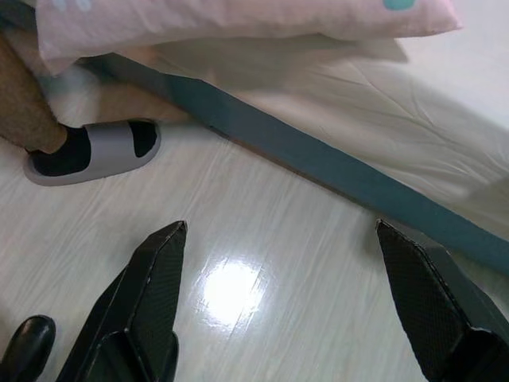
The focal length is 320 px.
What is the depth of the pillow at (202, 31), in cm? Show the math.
True size ~ 40.4 cm
Edge pixels: (38, 31), (449, 31)
Size in the image = 449 - 38 = 411 px
Depth = focal length * true size / size in the image = 320 * 40.4 / 411 = 31.5 cm
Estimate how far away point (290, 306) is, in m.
0.663
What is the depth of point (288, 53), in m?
0.412
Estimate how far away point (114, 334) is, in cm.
6.5
